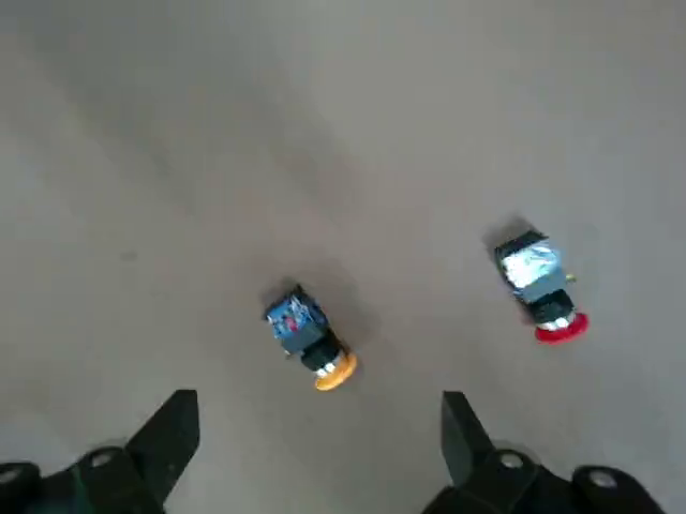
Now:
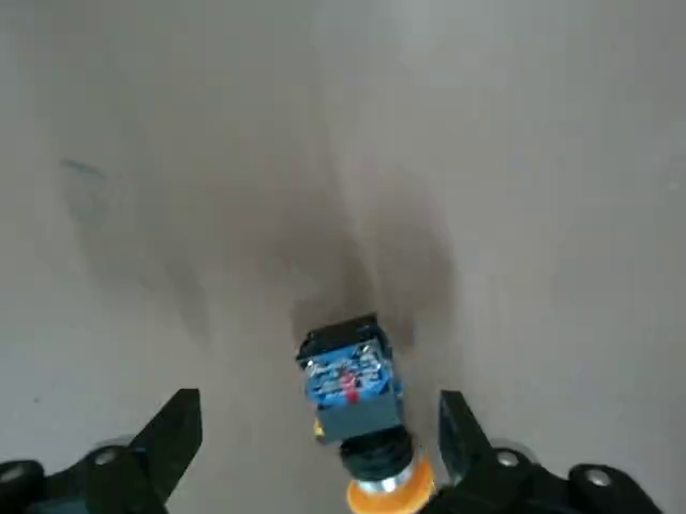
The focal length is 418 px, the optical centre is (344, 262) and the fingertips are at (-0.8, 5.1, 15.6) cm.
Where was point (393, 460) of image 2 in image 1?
[327, 354]
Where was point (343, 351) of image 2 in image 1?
[282, 308]
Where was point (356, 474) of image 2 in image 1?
[312, 368]
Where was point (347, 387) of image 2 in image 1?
[290, 324]
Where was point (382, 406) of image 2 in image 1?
[310, 329]
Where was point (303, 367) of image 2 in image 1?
[267, 320]
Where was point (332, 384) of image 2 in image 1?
[283, 325]
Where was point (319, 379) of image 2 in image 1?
[276, 325]
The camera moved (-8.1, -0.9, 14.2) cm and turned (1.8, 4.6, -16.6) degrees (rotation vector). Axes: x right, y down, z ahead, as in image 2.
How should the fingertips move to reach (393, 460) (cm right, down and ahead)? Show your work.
In image 1: (327, 354)
Lens distortion: small
With the camera's turn undone = (327, 354) rotated by (-1.8, -4.6, 16.6) degrees = (265, 355)
Disparity in x = 265 − 393 = -128 px
Pixels from centre = 265 − 344 = -79 px
Depth = (focal length × move right − pixels from centre × move ahead) / disparity = (418 × (-8.1) − (-79) × 14.2) / (-128) = (-3385.8 − (-1121.8)) / (-128) = -2264 / (-128) = 17.7 cm
Right of the camera = (x − centre x) × depth / focal length = (393 − 344) × 17.7 / 418 = 2.1 cm
Down from the camera = (y − centre y) × depth / focal length = (460 − 262) × 17.7 / 418 = 8.4 cm
From the fingertips = (right, down, depth) − fingertips = (2.1, 8.4, 17.7) − (-0.8, 5.1, 15.6) = (2.9, 3.3, 2.1) cm
Would the fingertips close on that exact spot? no
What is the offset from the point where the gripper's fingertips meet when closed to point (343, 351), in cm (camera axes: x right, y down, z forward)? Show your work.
In image 1: (282, 308)
Lens distortion: small
With the camera's turn undone = (282, 308) rotated by (-1.8, -4.6, 16.6) degrees = (235, 297)
Disparity in x = 235 − 343 = -108 px
Pixels from centre = 235 − 344 = -109 px
Depth = (focal length × move right − pixels from centre × move ahead) / disparity = (418 × (-8.1) − (-109) × 14.2) / (-108) = (-3385.8 − (-1547.8)) / (-108) = -1838 / (-108) = 17.0 cm
Right of the camera = (x − centre x) × depth / focal length = (343 − 344) × 17.0 / 418 = 0.0 cm
Down from the camera = (y − centre y) × depth / focal length = (351 − 262) × 17.0 / 418 = 3.6 cm
From the fingertips = (right, down, depth) − fingertips = (0.0, 3.6, 17.0) − (-0.8, 5.1, 15.6) = (0.8, -1.5, 1.4) cm
Would the fingertips close on that exact spot? no
